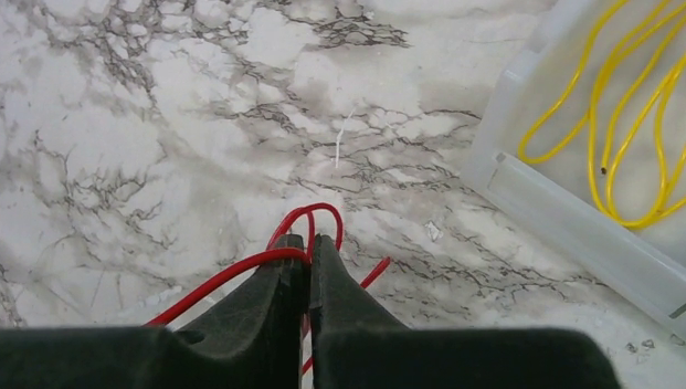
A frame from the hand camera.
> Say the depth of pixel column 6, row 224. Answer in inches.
16.1 inches
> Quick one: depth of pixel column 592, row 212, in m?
0.204 metres
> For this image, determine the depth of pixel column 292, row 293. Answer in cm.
11.6 centimetres
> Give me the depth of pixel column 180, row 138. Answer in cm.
35.2 centimetres
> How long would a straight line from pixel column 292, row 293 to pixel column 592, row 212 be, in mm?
147 millimetres
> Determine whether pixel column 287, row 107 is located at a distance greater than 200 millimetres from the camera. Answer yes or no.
yes
